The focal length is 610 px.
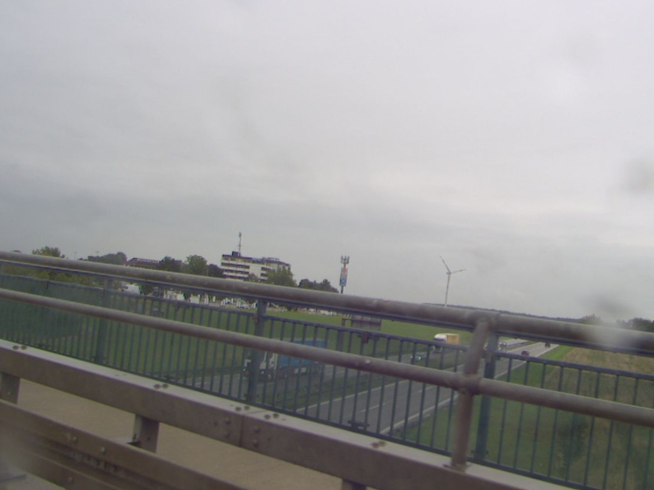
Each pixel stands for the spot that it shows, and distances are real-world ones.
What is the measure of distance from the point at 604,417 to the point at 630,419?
0.17m

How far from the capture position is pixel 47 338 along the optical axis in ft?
27.0

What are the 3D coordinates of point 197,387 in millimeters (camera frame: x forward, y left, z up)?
(6608, 1378, -1482)

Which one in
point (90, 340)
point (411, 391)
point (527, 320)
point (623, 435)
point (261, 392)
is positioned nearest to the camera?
point (527, 320)

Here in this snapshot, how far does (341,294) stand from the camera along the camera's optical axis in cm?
277

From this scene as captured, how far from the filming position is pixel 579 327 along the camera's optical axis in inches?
83.5

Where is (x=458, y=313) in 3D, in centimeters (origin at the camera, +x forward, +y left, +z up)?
(244, -53, -27)

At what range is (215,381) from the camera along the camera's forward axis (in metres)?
6.47

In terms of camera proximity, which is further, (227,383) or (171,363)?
(171,363)

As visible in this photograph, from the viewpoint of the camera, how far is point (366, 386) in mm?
5413

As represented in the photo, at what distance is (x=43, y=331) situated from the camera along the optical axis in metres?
8.29

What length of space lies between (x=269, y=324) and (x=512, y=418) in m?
2.58

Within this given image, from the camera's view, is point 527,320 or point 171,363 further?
point 171,363

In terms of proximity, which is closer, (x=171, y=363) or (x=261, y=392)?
(x=261, y=392)

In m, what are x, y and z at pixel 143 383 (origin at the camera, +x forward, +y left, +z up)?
(7.10, 2.09, -1.53)

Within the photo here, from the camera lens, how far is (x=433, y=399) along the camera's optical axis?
5002 millimetres

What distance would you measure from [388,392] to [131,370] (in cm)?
340

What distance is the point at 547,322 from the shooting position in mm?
2237

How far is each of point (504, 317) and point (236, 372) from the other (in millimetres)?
4449

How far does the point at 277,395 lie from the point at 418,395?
1533 mm

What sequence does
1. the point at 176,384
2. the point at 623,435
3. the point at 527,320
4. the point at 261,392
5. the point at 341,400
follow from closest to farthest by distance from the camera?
1. the point at 527,320
2. the point at 623,435
3. the point at 341,400
4. the point at 261,392
5. the point at 176,384

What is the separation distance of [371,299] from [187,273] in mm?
1103

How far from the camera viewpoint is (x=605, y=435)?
4.18 metres
